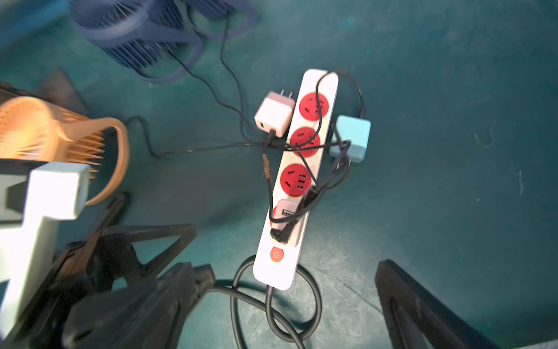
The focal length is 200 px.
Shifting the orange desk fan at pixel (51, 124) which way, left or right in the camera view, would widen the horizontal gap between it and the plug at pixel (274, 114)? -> Left.
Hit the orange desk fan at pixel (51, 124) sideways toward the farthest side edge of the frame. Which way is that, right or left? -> Right.
